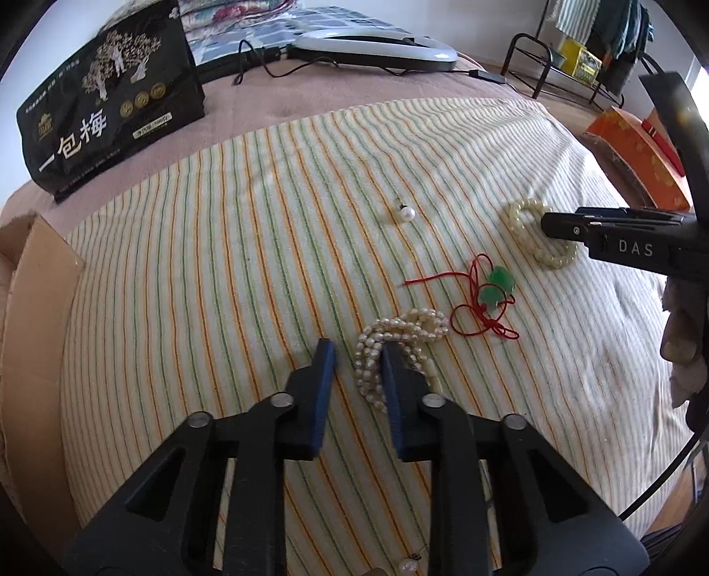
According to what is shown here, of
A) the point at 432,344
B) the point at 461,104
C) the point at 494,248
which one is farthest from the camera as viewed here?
the point at 461,104

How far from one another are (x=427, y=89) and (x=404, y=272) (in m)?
0.255

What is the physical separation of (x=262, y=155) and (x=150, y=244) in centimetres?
10.0

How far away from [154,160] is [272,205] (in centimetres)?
15.5

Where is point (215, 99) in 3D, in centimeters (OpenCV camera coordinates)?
(-16.3, -20.9, 23.7)

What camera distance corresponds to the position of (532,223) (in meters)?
0.163

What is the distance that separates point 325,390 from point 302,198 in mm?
114

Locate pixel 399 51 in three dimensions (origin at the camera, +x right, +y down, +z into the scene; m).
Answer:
(0.053, -0.277, 0.242)

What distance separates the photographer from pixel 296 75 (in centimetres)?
26.3

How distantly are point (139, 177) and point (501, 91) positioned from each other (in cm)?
46.5

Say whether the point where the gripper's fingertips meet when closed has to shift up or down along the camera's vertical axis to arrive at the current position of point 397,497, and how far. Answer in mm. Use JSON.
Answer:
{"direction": "down", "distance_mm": 60}

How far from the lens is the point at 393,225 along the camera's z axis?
0.151 meters

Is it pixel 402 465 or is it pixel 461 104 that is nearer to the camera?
pixel 402 465

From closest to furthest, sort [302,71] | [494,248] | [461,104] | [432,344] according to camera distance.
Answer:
[432,344] < [494,248] < [461,104] < [302,71]

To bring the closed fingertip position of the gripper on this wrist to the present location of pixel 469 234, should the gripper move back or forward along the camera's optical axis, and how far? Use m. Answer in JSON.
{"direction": "forward", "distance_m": 0.023}

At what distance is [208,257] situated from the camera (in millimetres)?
137

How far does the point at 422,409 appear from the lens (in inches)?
2.90

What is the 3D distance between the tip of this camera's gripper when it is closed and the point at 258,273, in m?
0.063

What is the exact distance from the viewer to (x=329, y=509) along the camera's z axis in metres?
0.086

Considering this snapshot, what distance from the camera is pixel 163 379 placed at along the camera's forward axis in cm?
10.5

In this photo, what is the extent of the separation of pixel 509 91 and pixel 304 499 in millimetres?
521

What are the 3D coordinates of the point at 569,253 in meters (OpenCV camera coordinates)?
(0.153, -0.018, 0.151)

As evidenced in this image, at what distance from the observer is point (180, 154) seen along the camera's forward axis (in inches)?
7.35

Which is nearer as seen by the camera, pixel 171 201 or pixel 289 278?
pixel 289 278

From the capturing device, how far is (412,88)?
0.253 m

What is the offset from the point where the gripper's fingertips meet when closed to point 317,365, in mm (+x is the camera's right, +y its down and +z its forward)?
(-14, -3, -33)

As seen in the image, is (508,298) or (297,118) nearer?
(508,298)
